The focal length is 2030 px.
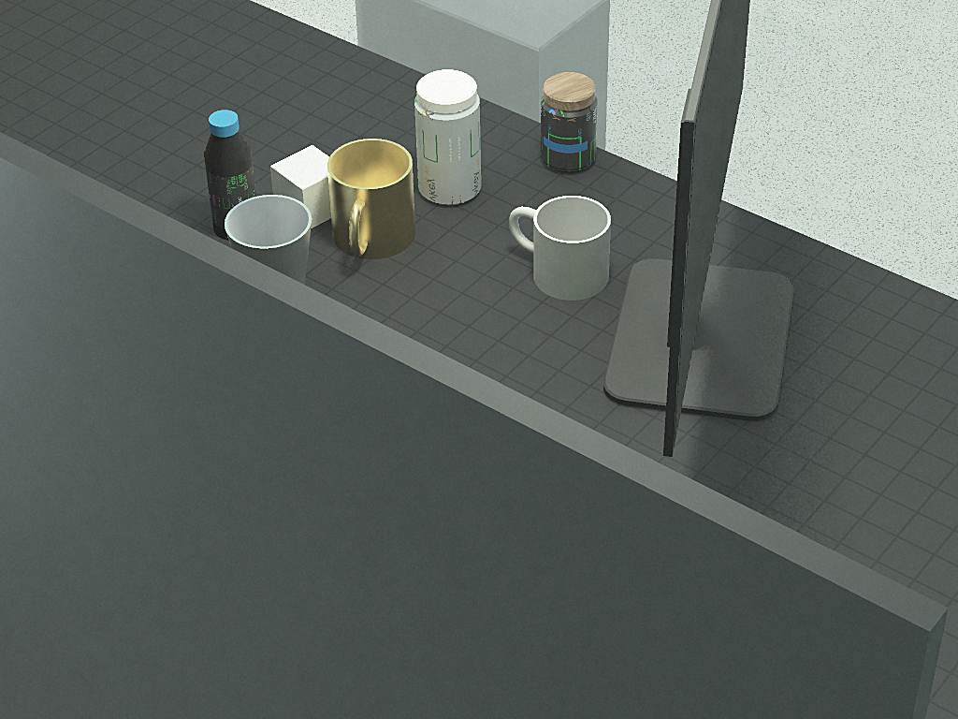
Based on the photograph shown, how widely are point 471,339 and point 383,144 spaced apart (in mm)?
248

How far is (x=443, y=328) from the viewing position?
2.055 meters

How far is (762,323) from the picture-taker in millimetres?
2038

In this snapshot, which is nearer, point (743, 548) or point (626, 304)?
point (743, 548)

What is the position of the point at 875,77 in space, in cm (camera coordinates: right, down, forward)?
(77.1, -54.9, 395.3)

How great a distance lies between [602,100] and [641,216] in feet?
4.879

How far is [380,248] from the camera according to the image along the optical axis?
83.89 inches

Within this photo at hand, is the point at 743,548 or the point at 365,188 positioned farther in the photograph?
the point at 365,188

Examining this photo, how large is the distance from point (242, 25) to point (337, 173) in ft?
1.384

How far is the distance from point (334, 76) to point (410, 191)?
337 mm

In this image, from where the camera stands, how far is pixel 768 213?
3637 mm

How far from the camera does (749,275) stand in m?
2.094

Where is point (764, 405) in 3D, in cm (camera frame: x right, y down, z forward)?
(27.4, 4.4, 194.8)

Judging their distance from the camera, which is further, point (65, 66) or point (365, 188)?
point (65, 66)

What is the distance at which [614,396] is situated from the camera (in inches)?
77.31

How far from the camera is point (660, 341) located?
6.627ft

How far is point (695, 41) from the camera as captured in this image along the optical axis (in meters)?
4.057

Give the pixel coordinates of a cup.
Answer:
[272, 233]

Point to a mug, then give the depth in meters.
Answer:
(369, 207), 2.093 meters
